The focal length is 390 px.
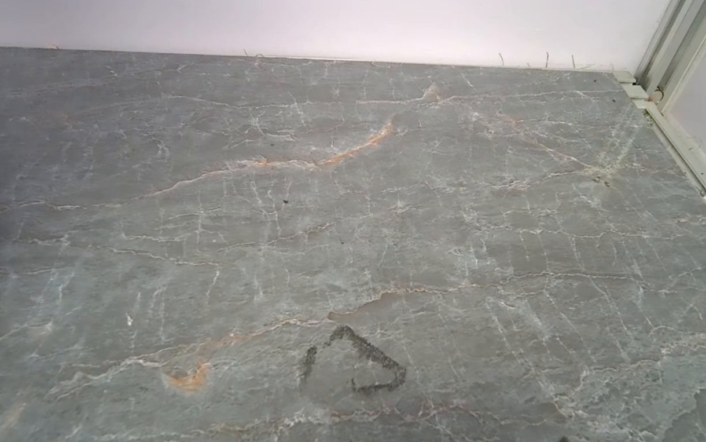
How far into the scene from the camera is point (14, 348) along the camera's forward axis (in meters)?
0.196

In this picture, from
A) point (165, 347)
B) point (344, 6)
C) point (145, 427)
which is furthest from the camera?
point (344, 6)

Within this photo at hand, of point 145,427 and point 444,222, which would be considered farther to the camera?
point 444,222

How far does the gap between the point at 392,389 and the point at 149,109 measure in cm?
29.0

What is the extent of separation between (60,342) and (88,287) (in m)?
0.031

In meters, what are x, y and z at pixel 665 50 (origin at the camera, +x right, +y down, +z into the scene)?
(0.308, -0.156, 0.371)

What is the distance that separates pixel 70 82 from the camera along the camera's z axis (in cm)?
36.8

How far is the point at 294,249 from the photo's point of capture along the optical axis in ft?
0.759

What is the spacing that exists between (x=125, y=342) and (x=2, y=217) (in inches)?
5.19

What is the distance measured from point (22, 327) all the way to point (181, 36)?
31.8cm

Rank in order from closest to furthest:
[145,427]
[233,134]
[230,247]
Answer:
[145,427]
[230,247]
[233,134]

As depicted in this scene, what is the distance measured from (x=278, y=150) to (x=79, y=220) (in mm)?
130

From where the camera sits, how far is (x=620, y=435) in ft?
0.503

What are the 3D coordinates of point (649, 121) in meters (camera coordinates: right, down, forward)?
(0.249, -0.077, 0.314)

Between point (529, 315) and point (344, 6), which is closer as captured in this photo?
point (529, 315)

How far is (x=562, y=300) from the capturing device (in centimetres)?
20.0

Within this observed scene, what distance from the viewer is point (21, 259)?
234 mm

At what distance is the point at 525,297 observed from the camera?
20.2 cm

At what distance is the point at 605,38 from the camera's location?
38.8 centimetres

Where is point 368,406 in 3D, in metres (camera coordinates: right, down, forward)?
(0.008, 0.078, 0.168)

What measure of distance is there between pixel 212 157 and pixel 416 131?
154mm

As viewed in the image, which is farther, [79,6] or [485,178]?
[79,6]

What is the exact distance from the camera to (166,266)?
22.7 centimetres
